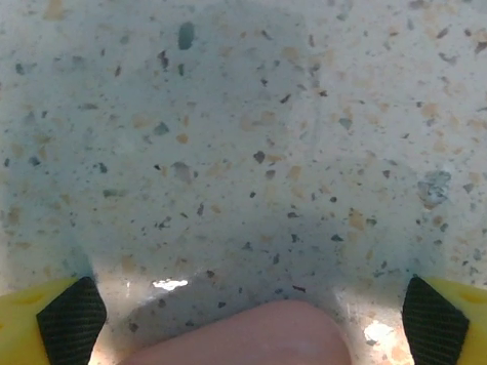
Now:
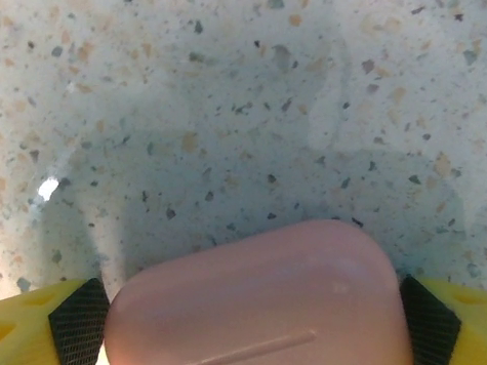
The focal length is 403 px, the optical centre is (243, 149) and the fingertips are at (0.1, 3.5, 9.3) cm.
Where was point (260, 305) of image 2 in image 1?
out of view
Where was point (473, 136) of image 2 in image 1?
[375, 187]
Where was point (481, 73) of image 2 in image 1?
[360, 133]
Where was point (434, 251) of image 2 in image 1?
[378, 294]
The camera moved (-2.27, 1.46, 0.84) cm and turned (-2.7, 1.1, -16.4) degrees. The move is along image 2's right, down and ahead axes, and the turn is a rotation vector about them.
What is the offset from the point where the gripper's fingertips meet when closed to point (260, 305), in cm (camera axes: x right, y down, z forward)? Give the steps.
In image 1: out of view, so can't triangulate
Depth by eye ≈ 7.1 cm
Right of the camera = (x - centre x) × depth / focal length = (260 - 243) × 7.1 / 403 = 0.3 cm
Down from the camera = (y - centre y) × depth / focal length = (305 - 149) × 7.1 / 403 = 2.7 cm
Offset = (right, down, depth) - fingertips = (0.3, 2.7, 7.1) - (0.1, 3.5, 9.3) = (0.2, -0.8, -2.2) cm
Between the fingers? maybe
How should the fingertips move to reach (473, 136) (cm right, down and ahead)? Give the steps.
In image 1: (375, 187)
Lens distortion: small
Corrected for the turn = (375, 187) rotated by (2.7, -1.1, 16.4) degrees = (353, 202)
Disparity in x = 353 - 473 = -120 px
Pixels from centre = 353 - 243 = 110 px
Depth = (focal length × move right - pixels from centre × move ahead) / disparity = (403 × (-2.27) - 110 × 0.84) / (-120) = (-914.81 - 92.4) / (-120) = -1007.21 / (-120) = 8.4 cm
Right of the camera = (x - centre x) × depth / focal length = (473 - 243) × 8.4 / 403 = 4.8 cm
Down from the camera = (y - centre y) × depth / focal length = (136 - 149) × 8.4 / 403 = -0.3 cm
Offset = (right, down, depth) - fingertips = (4.8, -0.3, 8.4) - (0.1, 3.5, 9.3) = (4.7, -3.8, -0.9) cm
Between the fingers? no
